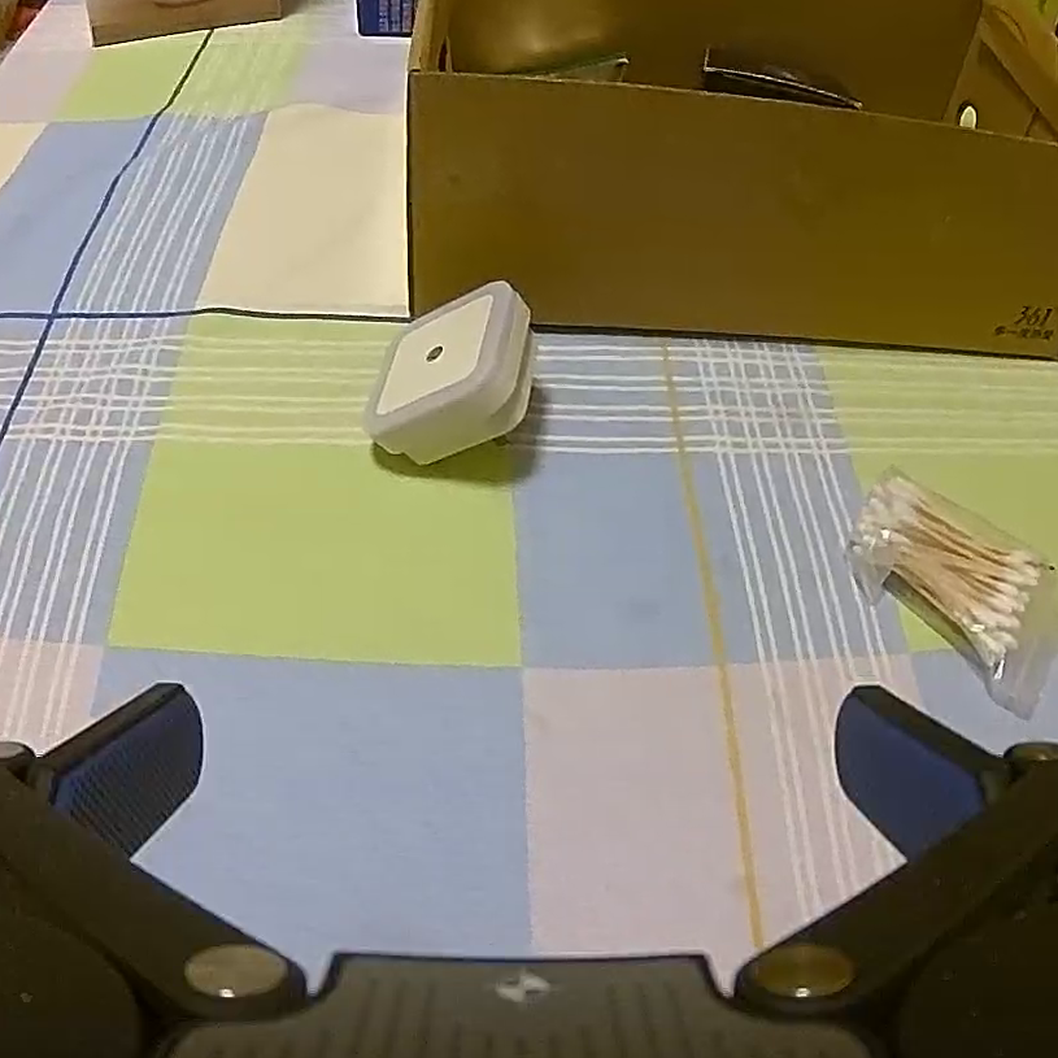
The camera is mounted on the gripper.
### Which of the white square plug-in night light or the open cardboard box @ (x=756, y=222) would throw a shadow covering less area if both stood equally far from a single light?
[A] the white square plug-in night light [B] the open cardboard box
A

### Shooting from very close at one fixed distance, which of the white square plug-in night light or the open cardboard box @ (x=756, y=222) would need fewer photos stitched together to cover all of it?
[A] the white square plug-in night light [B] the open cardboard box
A

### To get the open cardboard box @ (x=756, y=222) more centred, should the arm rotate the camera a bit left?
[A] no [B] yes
A

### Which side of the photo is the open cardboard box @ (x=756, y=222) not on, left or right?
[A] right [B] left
B

